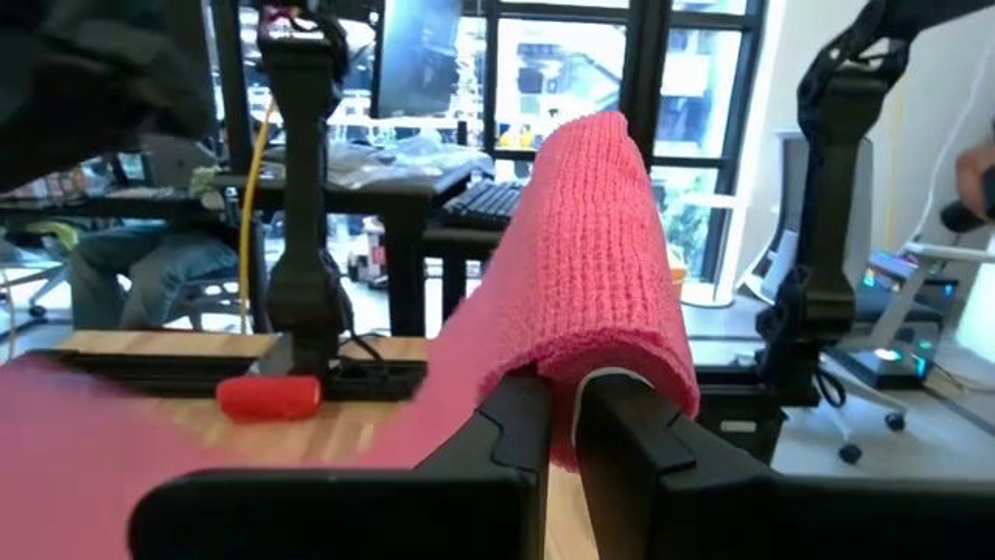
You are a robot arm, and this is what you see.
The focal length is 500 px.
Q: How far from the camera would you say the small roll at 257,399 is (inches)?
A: 23 inches
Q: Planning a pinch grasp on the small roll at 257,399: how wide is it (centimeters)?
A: 5 centimeters
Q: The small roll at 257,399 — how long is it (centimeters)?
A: 12 centimeters
